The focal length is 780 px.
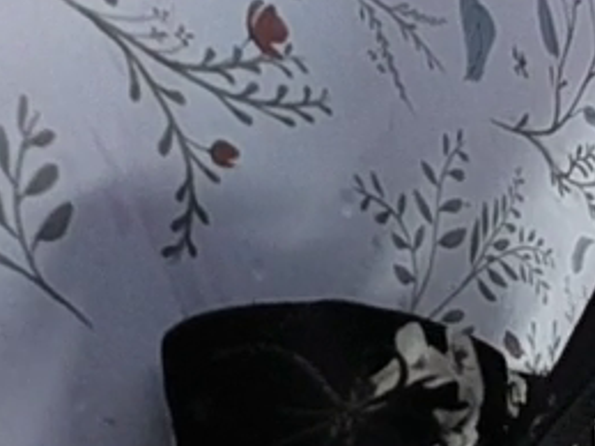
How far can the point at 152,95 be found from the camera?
0.125m

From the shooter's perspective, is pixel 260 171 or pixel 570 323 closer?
pixel 260 171

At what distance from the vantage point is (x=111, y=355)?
0.109 metres

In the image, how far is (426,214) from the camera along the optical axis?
0.176 m

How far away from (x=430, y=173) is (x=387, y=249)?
0.096 feet

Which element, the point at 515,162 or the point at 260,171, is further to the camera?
the point at 515,162

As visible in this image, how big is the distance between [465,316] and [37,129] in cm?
11.0

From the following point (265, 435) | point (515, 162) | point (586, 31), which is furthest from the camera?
point (586, 31)

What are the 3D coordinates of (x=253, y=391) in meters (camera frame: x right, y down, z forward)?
(-0.005, 0.020, 0.093)

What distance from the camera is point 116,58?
0.396 feet

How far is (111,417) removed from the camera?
0.351ft

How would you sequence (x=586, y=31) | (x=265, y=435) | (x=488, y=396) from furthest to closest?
1. (x=586, y=31)
2. (x=488, y=396)
3. (x=265, y=435)

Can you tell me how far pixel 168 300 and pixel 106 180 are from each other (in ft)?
0.067

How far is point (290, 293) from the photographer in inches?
5.46

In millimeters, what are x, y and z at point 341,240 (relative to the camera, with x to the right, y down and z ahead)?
(9, 3, 153)

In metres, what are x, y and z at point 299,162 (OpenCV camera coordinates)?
(0.000, -0.011, 0.148)

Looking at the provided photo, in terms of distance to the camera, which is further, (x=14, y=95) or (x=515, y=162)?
(x=515, y=162)

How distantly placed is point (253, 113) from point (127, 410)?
0.194 ft

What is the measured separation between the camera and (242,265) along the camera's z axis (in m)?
0.132

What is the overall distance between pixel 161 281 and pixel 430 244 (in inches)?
3.01

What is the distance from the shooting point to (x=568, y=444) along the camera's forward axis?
0.117m

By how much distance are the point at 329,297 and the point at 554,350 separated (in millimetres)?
96

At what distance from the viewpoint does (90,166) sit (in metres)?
0.114
